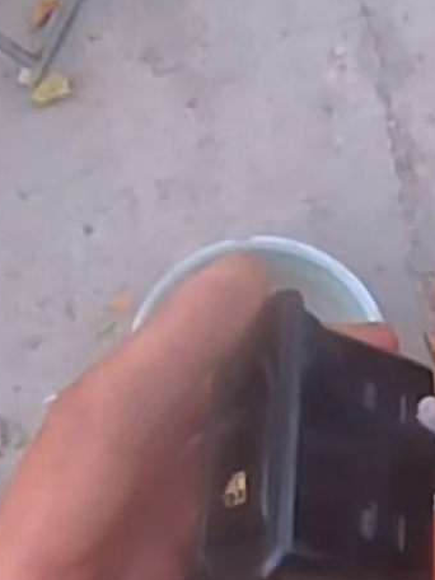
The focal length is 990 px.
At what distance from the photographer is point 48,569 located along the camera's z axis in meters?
0.176

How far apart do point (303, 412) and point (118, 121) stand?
1.428m

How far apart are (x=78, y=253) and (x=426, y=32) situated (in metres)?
0.631

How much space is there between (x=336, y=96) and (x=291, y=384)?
140.2cm

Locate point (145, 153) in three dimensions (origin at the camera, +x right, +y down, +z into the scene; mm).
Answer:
(-110, -209, 1555)

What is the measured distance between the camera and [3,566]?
176mm

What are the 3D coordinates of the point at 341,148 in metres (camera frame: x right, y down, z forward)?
(0.190, -0.215, 1.521)

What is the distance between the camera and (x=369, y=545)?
16.7cm

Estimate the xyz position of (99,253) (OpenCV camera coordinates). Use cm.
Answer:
(-18.2, -5.5, 156.1)

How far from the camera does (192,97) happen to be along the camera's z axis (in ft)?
5.090

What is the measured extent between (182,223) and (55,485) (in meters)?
1.374

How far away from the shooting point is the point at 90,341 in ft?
5.062

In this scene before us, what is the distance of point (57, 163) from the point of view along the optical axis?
157.4cm

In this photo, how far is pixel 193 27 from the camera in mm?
1557

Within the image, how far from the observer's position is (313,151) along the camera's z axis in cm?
152.8

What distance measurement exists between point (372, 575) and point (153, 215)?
1395 mm

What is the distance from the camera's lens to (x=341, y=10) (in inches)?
60.45

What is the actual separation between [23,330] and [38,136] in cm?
30.1
